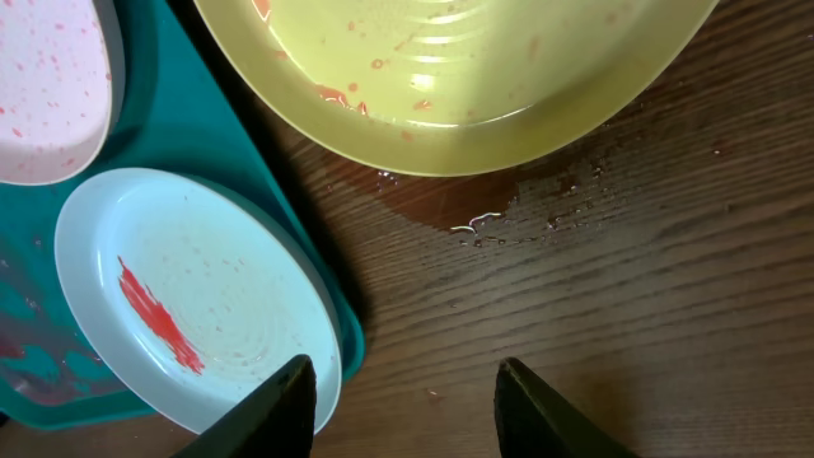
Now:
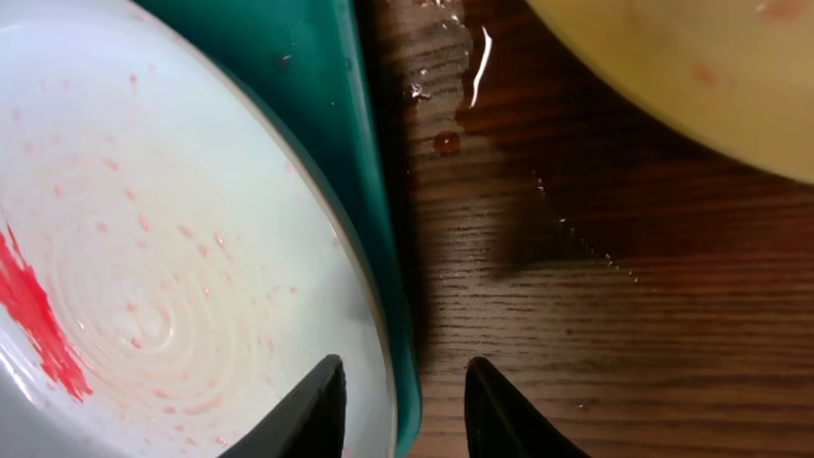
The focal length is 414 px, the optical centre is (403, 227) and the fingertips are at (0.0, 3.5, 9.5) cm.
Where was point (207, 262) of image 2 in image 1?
[239, 274]
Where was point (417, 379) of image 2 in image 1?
[359, 316]
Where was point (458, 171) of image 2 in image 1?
[338, 200]
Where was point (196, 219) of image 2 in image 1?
[229, 255]
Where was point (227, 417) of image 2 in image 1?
[273, 358]
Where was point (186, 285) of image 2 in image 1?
[233, 289]
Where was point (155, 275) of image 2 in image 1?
[218, 288]
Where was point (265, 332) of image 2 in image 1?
[275, 303]
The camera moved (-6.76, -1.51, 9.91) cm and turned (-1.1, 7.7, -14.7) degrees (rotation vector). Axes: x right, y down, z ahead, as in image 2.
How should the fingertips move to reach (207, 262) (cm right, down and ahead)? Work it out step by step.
In image 1: (239, 274)
Lens distortion: small
Without the rotation = (239, 274) rotated by (1.1, -7.7, 14.7) degrees = (165, 216)
Disparity in y = 216 - 262 = -46 px
Pixels from centre = 216 - 227 = -11 px
Depth = (focal length * move down - pixels from centre * move ahead) / disparity = (414 * (-1.51) - (-11) * 9.91) / (-46) = (-625.14 - (-109.01)) / (-46) = -516.13 / (-46) = 11.2 cm
Right of the camera = (x - centre x) * depth / focal length = (207 - 403) * 11.2 / 414 = -5.3 cm
Down from the camera = (y - centre y) * depth / focal length = (262 - 227) * 11.2 / 414 = 0.9 cm
Offset = (right, down, depth) - fingertips = (-5.3, 0.9, 11.2) - (0.0, 3.5, 9.5) = (-5.3, -2.6, 1.7) cm
Would the fingertips close on that exact spot? no
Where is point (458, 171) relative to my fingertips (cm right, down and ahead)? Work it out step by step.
In image 1: (338, 200)
Lens distortion: small
Without the rotation = (338, 200) rotated by (1.1, -7.7, 14.7) degrees = (290, 168)
Disparity in x = 290 - 458 = -168 px
Pixels from centre = 290 - 403 = -113 px
Depth = (focal length * move right - pixels from centre * move ahead) / disparity = (414 * (-6.76) - (-113) * 9.91) / (-168) = (-2798.64 - (-1119.83)) / (-168) = -1678.81 / (-168) = 10.0 cm
Right of the camera = (x - centre x) * depth / focal length = (458 - 403) * 10.0 / 414 = 1.3 cm
Down from the camera = (y - centre y) * depth / focal length = (171 - 227) * 10.0 / 414 = -1.4 cm
Offset = (right, down, depth) - fingertips = (1.3, -1.4, 10.0) - (0.0, 3.5, 9.5) = (1.3, -4.9, 0.5) cm
Would the fingertips close on that exact spot? no
